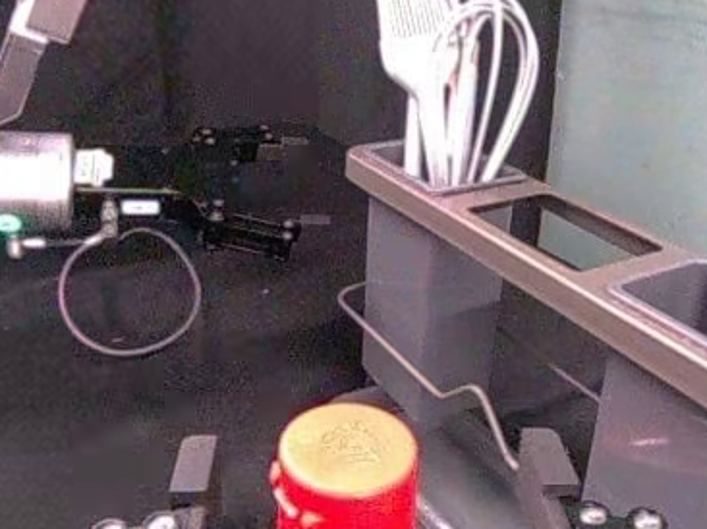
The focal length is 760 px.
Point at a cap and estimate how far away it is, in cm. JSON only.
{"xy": [346, 460], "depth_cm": 15.3}
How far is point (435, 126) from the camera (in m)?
0.344
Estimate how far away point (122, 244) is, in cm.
62.5
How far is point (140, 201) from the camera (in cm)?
44.1
